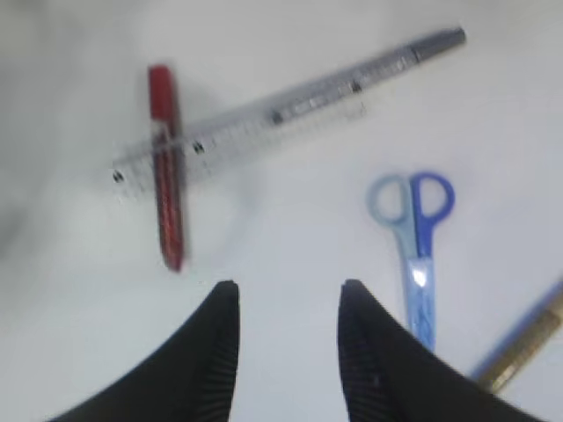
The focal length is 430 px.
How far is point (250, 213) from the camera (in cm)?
27.4
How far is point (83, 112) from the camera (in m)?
0.269
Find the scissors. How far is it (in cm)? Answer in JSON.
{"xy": [413, 228], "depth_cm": 27.2}
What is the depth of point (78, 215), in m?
0.272
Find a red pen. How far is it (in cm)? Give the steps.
Location: (167, 158)
Opposite edges: (162, 65), (173, 270)
Size in the image = √((173 − 162)² + (270 − 65)²) = 205 px
Actual size ≈ 12.5 cm
Distance = focal length × actual size / size in the image = 430 × 12.5 / 205 = 26.2 cm
